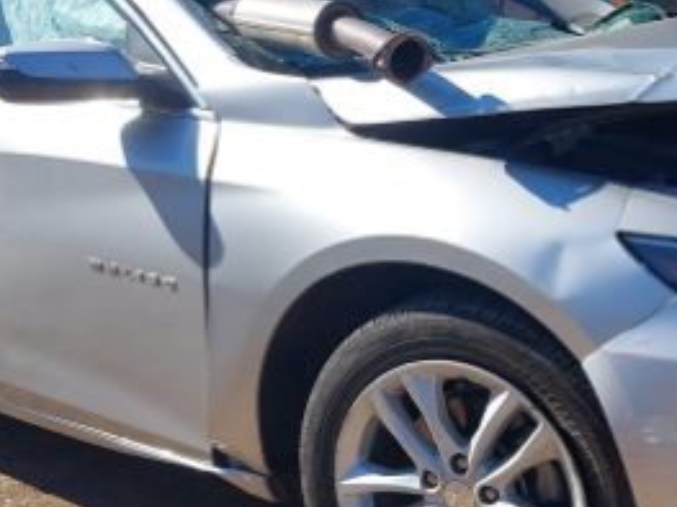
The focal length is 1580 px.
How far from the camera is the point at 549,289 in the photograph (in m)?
2.92

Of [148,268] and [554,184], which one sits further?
[148,268]

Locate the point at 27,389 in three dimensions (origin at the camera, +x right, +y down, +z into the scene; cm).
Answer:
(-78, 34, 401)

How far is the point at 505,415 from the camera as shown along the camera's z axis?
3039mm

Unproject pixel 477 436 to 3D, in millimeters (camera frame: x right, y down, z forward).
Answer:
(274, 359, 3094)

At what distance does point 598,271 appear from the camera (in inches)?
114

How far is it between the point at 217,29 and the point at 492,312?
109 cm

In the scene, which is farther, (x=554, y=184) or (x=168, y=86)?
(x=168, y=86)

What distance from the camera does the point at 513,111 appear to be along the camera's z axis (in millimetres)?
3120

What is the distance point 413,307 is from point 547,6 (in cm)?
172

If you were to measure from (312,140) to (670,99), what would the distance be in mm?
799

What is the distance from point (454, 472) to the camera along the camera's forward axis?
10.4 ft

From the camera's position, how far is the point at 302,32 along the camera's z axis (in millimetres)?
3528

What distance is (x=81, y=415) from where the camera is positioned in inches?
154

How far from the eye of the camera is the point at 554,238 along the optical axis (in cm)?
296

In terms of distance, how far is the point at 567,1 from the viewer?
15.4 feet

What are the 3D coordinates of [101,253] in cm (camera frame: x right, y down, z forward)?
(-55, 0, 371)

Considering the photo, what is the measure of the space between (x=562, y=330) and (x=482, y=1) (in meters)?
1.76

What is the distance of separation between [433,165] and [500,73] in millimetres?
250

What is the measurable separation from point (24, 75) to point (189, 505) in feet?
4.58
